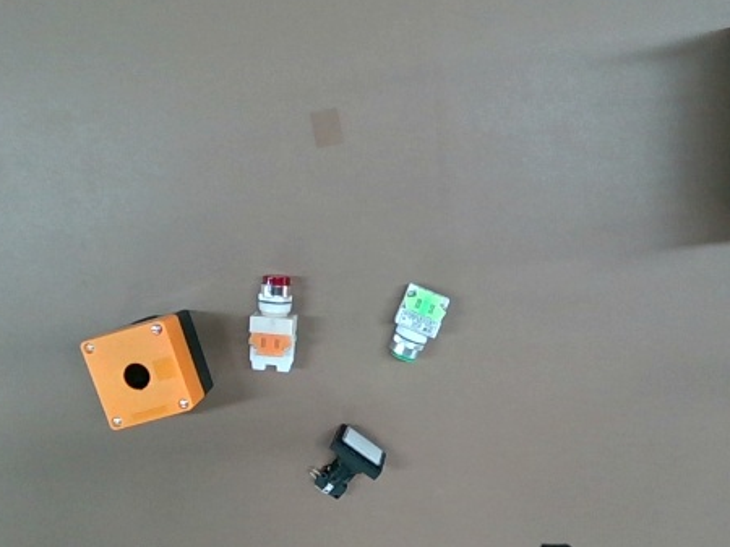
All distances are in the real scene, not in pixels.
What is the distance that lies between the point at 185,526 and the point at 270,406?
14.6cm

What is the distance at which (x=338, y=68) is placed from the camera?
1.771ft

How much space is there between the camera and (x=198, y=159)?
0.55 metres

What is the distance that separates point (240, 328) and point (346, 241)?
0.402 feet

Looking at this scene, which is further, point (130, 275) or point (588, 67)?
point (130, 275)

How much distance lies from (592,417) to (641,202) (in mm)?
198

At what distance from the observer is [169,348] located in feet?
1.66

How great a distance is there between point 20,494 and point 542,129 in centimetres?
58.1

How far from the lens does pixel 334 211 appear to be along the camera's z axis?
55.1 cm

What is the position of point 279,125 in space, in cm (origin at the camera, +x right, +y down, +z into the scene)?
(-7.1, -12.4, 54.7)

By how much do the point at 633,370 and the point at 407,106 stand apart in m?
0.31

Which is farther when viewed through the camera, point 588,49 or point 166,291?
point 166,291

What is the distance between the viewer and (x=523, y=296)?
55.1cm

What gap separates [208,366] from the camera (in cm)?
57.0

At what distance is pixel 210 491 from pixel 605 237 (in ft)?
1.41

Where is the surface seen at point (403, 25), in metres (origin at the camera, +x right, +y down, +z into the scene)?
(0.032, -0.204, 0.534)

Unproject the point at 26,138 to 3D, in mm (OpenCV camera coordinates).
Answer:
(-287, -114, 557)

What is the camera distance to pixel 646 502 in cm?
56.4

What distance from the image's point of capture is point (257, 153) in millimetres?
550

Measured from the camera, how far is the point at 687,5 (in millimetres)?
522
